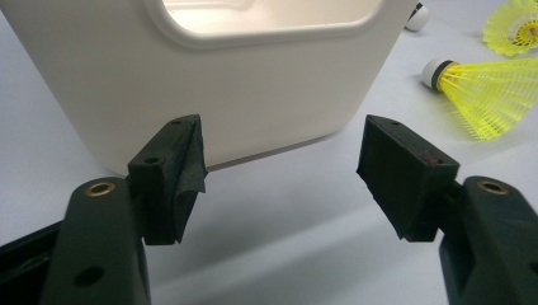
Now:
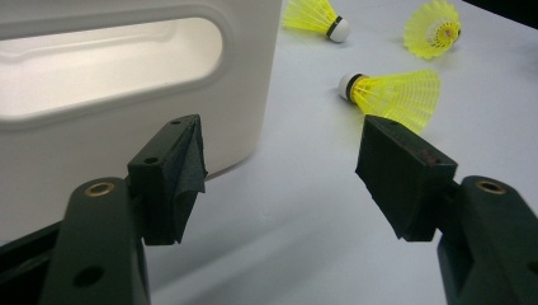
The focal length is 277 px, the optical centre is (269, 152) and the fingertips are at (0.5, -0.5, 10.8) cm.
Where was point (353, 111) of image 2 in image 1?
[437, 99]
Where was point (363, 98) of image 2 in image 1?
[454, 85]
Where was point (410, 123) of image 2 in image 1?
[502, 116]
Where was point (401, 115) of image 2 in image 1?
[492, 106]
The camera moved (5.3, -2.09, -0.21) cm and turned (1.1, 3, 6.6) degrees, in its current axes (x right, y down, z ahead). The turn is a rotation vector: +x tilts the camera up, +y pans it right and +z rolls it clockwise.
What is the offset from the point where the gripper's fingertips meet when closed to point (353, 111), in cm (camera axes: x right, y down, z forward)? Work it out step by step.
Same point in image 1: (437, 99)
Lens distortion: small
Corrected for the turn = (437, 99) rotated by (-1.1, -3, -6.6) degrees = (411, 88)
Parallax in x = 411 - 353 = 58 px
Pixels from centre = 411 - 269 = 142 px
Depth = (focal length * move right - pixels from centre * move ahead) / parallax = (277 * 5.3 - 142 * (-0.21)) / 58 = (1468.1 - (-29.82)) / 58 = 1497.92 / 58 = 25.8 cm
Right of the camera = (x - centre x) * depth / focal length = (353 - 269) * 25.8 / 277 = 7.8 cm
Down from the camera = (y - centre y) * depth / focal length = (111 - 152) * 25.8 / 277 = -3.8 cm
Offset = (right, down, depth) - fingertips = (7.8, -3.8, 25.8) - (0.5, -0.5, 10.8) = (7.3, -3.3, 15.0) cm
Between the fingers? no
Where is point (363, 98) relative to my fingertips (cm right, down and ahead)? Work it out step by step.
Same point in image 1: (454, 85)
Lens distortion: small
Corrected for the turn = (454, 85) rotated by (-1.1, -3, -6.6) degrees = (425, 73)
Parallax in x = 425 - 363 = 62 px
Pixels from centre = 425 - 269 = 156 px
Depth = (focal length * move right - pixels from centre * move ahead) / parallax = (277 * 5.3 - 156 * (-0.21)) / 62 = (1468.1 - (-32.76)) / 62 = 1500.86 / 62 = 24.2 cm
Right of the camera = (x - centre x) * depth / focal length = (363 - 269) * 24.2 / 277 = 8.2 cm
Down from the camera = (y - centre y) * depth / focal length = (98 - 152) * 24.2 / 277 = -4.7 cm
Offset = (right, down, depth) - fingertips = (8.2, -4.7, 24.2) - (0.5, -0.5, 10.8) = (7.7, -4.2, 13.4) cm
Between the fingers? no
